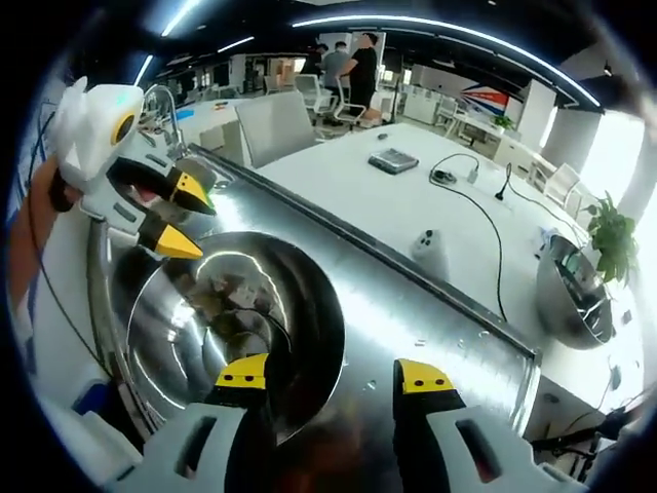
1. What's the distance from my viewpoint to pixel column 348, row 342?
9.2 inches.
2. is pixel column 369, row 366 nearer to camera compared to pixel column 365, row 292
Yes.
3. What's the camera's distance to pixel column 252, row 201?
15.6 inches.
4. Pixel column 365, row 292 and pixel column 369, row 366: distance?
3.9 inches.
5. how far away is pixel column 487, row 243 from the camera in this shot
17.4 inches.
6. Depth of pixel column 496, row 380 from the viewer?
7.7 inches.
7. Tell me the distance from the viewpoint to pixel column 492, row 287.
14.0 inches.
